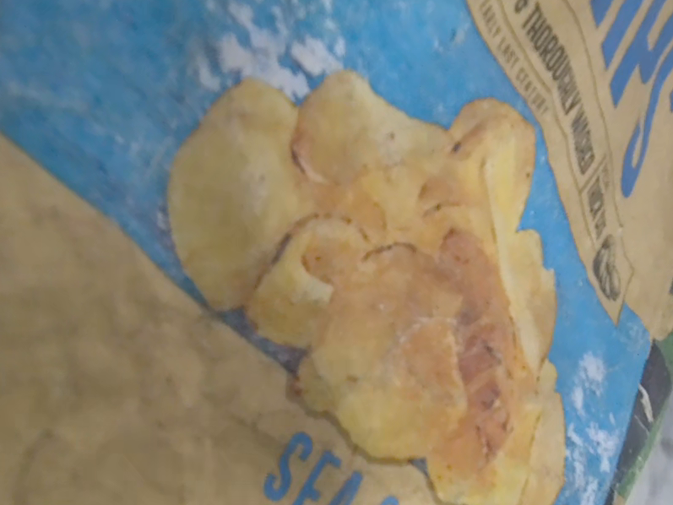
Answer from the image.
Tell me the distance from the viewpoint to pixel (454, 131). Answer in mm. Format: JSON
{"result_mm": 128}

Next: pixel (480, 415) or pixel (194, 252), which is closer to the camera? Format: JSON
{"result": "pixel (194, 252)"}

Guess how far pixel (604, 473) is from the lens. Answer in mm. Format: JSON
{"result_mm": 189}

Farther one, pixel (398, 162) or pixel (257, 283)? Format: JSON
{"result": "pixel (398, 162)"}

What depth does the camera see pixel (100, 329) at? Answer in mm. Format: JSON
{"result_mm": 77}

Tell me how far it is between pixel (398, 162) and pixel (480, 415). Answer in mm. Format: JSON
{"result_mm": 59}

